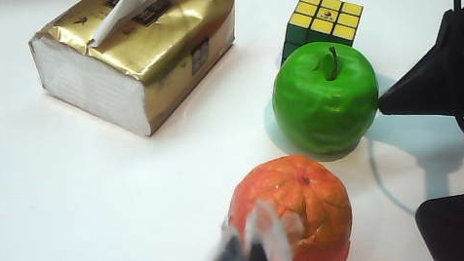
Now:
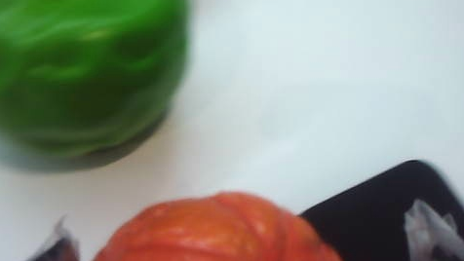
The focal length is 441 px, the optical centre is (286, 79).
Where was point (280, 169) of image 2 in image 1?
[419, 177]
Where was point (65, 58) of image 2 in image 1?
[334, 104]
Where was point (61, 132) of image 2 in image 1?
[324, 138]
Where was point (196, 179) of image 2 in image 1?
[374, 176]
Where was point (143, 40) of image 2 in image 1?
[362, 98]
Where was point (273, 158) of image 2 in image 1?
[415, 171]
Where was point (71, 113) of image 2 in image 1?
[331, 128]
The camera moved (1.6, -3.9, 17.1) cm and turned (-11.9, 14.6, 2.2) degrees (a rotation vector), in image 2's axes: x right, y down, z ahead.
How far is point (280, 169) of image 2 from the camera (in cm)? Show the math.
Match in image 1: (419, 177)
Lens distortion: small
Without the rotation = (419, 177) rotated by (11.9, -14.6, -2.2) degrees = (303, 79)
Disparity in y = 79 − 169 = -90 px
Pixels from centre = 79 − 79 = 0 px
Depth = (focal length × move down − pixels from centre × move ahead) / disparity = (441 × (-3.9) − 0 × 17.1) / (-90) = (-1719.9 − 0) / (-90) = -1719.9 / (-90) = 19.1 cm
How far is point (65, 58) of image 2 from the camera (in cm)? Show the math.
Match in image 1: (334, 104)
Lens distortion: small
Without the rotation = (334, 104) rotated by (11.9, -14.6, -2.2) degrees = (220, 12)
Disparity in x = 220 − 65 = 155 px
Pixels from centre = 220 − 286 = -66 px
Depth = (focal length × move right − pixels from centre × move ahead) / disparity = (441 × 1.6 − (-66) × 17.1) / 155 = (705.6 − (-1128.6)) / 155 = 1834.2 / 155 = 11.8 cm
